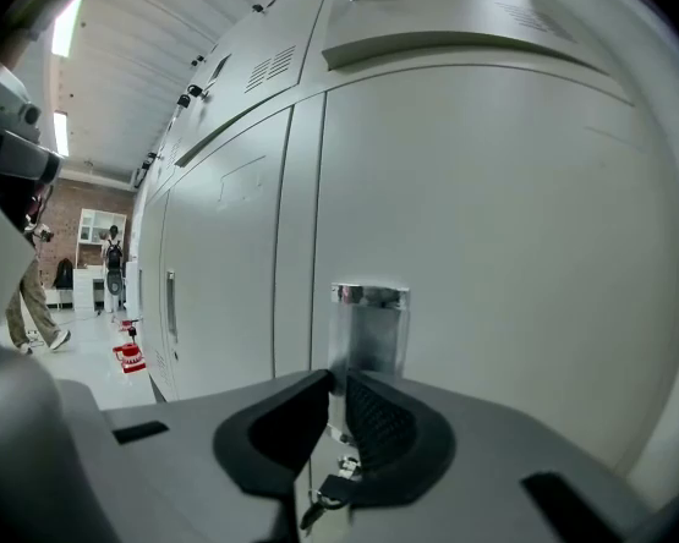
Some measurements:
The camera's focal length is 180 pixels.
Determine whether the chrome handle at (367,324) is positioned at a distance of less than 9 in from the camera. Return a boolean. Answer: true
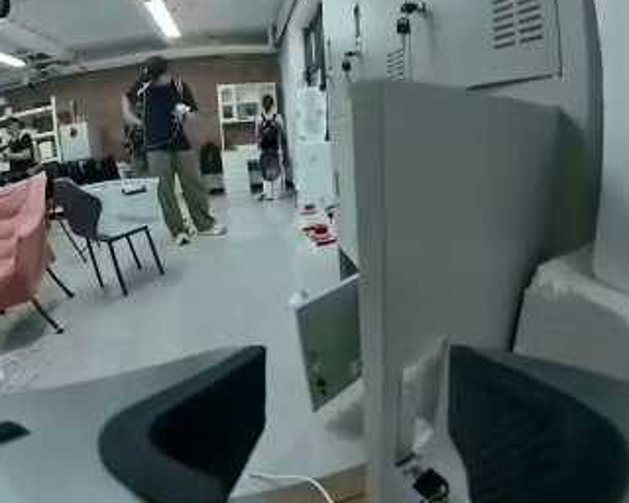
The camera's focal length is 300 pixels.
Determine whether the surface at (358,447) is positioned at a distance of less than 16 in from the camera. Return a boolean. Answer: false
